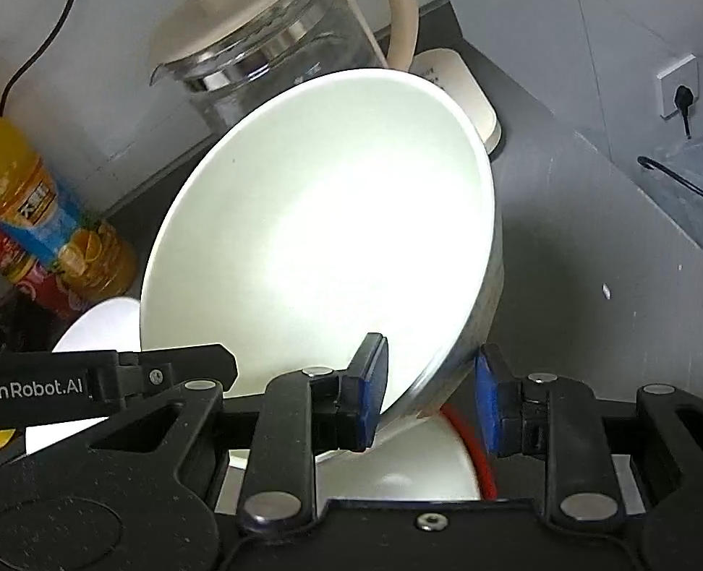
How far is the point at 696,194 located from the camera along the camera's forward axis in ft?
1.837

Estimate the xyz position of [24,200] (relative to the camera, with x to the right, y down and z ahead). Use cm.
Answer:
(-32.9, -7.2, 45.8)

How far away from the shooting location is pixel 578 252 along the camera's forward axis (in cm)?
34.1

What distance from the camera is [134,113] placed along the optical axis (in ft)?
1.733

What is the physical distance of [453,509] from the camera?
6.0 centimetres

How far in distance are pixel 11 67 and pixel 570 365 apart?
0.579 metres

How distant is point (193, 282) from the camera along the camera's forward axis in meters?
0.215

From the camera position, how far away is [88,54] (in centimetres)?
46.7

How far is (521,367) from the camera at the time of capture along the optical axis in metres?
0.320

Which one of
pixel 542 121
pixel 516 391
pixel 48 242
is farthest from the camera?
pixel 48 242

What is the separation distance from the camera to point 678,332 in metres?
0.278

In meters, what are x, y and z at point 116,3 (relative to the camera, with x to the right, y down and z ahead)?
(-0.243, -0.265, 0.439)

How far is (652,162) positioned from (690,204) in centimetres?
7.4

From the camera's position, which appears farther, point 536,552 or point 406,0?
point 406,0

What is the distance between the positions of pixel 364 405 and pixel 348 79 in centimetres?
12.9

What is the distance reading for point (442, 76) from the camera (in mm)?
472

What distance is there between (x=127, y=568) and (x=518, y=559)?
0.041 metres

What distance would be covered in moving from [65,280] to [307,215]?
437 millimetres

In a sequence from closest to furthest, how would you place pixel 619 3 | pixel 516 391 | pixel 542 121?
1. pixel 516 391
2. pixel 542 121
3. pixel 619 3

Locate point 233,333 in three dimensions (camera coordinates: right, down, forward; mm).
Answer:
(-48, 20, 216)

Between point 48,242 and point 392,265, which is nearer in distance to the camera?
point 392,265

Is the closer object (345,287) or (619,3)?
(345,287)

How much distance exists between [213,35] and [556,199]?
0.891 feet
